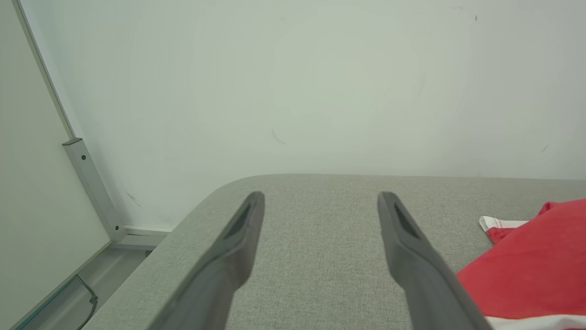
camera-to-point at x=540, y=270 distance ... 7.9 inches
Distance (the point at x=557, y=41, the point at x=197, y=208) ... 25.9 inches
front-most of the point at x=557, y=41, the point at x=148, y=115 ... the point at x=557, y=41
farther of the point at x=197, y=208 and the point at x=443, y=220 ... the point at x=197, y=208
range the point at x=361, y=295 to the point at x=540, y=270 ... 5.6 inches
